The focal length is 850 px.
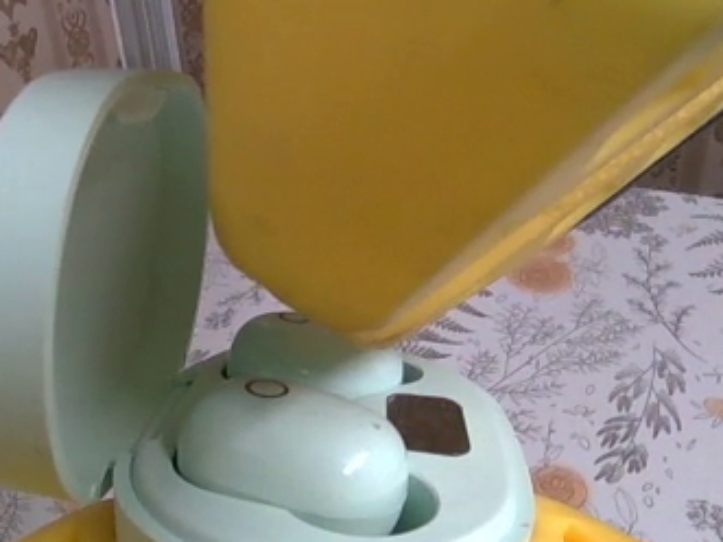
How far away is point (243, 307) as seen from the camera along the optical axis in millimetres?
531

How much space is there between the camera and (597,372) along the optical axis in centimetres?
47.2

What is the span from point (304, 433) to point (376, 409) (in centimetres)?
1.6

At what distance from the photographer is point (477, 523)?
0.078 metres

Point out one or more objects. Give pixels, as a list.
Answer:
- lid [68,283]

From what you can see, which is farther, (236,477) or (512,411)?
(512,411)

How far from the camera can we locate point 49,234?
3.04 inches

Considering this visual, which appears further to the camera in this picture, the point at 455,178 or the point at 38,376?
the point at 38,376

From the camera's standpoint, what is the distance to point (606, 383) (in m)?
0.465

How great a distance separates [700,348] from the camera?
0.487 m

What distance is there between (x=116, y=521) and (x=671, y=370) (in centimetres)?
43.7

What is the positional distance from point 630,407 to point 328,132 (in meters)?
0.428

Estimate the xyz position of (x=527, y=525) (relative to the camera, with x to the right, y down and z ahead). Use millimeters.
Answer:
(15, 24, 81)

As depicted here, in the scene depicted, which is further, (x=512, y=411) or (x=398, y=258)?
(x=512, y=411)

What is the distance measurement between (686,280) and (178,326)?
473 mm

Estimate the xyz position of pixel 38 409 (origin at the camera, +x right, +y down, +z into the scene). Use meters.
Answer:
(-0.031, 0.013, 0.081)

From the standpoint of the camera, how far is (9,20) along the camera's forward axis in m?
0.656

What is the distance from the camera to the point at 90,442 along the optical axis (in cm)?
9.9
